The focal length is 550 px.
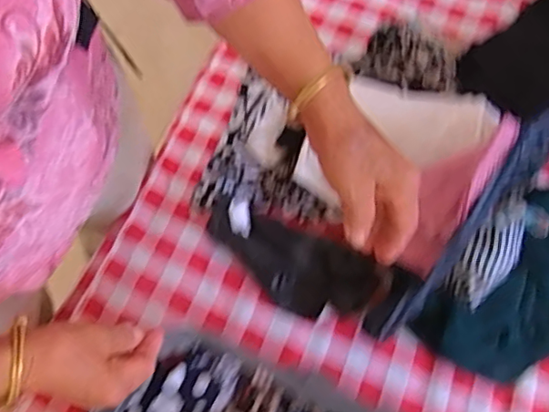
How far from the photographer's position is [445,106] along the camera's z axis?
0.660 metres

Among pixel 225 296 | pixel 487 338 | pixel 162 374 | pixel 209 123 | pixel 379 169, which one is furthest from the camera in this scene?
pixel 209 123

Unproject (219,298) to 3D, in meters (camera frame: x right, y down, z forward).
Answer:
(-0.065, 0.111, 0.665)

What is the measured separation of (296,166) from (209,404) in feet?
0.927

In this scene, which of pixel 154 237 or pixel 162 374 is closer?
pixel 162 374

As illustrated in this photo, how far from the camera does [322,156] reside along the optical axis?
38.9 centimetres

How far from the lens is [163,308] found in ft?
2.118

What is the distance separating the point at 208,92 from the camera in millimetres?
792

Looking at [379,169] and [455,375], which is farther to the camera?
[455,375]

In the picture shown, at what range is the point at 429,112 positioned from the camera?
2.151 ft

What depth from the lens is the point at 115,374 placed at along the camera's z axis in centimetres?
41.8

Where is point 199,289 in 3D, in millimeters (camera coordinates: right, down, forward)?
(-89, 100, 671)

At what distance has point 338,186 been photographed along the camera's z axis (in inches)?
15.39

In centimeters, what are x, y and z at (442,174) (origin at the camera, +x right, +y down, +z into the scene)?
(17.6, -3.3, 56.7)

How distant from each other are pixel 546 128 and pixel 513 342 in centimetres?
24.5

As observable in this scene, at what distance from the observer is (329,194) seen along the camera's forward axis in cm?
66.0

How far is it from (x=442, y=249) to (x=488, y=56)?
36.4cm

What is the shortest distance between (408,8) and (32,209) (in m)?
0.625

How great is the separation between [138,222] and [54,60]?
438 mm

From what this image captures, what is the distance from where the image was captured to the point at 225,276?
668 mm

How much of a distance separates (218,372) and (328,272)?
17.8 centimetres

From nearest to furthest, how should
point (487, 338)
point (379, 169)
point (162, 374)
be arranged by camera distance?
point (379, 169) < point (162, 374) < point (487, 338)
